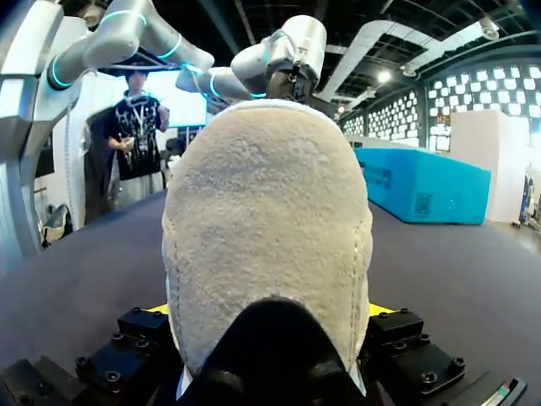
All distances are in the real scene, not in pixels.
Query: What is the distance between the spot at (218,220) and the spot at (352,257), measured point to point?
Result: approx. 1.6 in
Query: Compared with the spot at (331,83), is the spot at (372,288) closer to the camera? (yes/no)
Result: yes
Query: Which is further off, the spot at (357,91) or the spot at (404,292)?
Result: the spot at (357,91)
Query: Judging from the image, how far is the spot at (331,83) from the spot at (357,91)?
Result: approx. 43.8 in
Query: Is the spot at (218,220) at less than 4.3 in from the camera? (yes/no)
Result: yes
